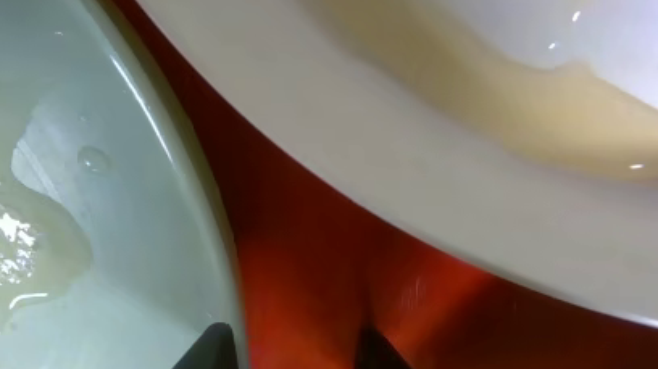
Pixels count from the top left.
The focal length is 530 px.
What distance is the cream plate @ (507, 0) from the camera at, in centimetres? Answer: Looks like 7.2cm.
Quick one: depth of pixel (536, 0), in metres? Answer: I'd say 0.071m.
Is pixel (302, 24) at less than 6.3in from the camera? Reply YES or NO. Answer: YES
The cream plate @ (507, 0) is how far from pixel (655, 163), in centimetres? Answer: It comes to 3.1cm.
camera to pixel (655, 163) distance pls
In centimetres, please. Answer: I'd estimate 7.6cm.
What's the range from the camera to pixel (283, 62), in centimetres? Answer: Approximately 7.1cm.
